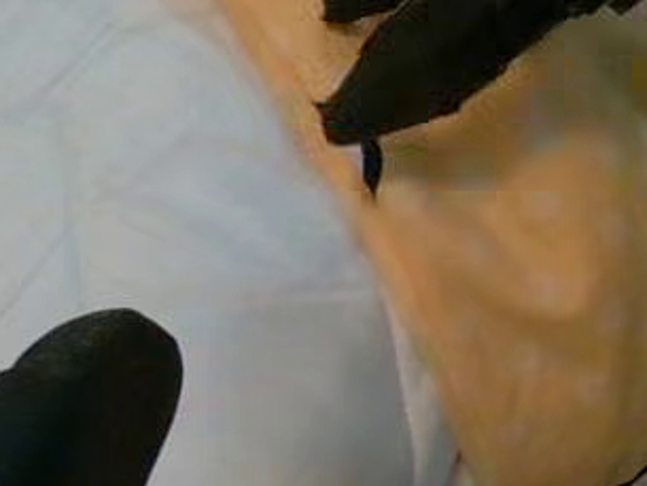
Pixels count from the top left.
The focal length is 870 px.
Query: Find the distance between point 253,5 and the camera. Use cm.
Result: 30.0 centimeters
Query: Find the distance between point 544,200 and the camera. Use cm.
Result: 28.1 centimeters
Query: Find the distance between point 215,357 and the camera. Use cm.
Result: 25.7 centimeters
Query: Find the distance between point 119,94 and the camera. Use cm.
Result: 29.5 centimeters
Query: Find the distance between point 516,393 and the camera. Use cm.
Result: 28.4 centimeters
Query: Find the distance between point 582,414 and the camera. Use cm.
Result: 29.4 centimeters
